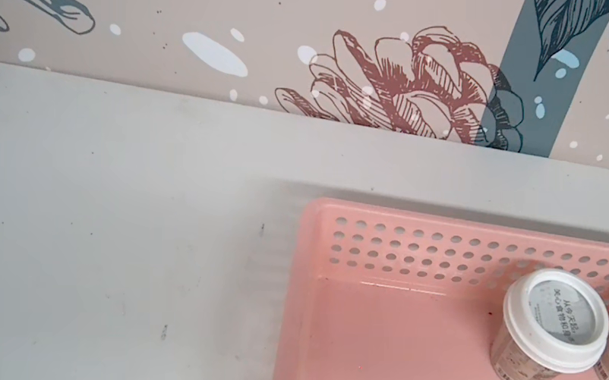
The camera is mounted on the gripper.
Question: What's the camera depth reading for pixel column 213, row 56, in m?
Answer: The depth of pixel column 213, row 56 is 0.538 meters.

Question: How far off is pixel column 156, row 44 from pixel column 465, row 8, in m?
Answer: distance from pixel column 465, row 8 to pixel column 156, row 44 is roughly 0.297 meters

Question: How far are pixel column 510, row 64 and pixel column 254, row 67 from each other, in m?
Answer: The segment joining pixel column 510, row 64 and pixel column 254, row 67 has a length of 0.255 meters.

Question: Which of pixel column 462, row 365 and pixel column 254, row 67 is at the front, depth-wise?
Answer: In the depth comparison of pixel column 462, row 365 and pixel column 254, row 67, the closer one is pixel column 462, row 365.

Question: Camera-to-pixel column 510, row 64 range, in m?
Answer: In this image, the depth of pixel column 510, row 64 is roughly 0.502 meters.

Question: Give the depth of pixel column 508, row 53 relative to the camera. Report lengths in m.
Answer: The distance between the lens and pixel column 508, row 53 is 0.495 meters.

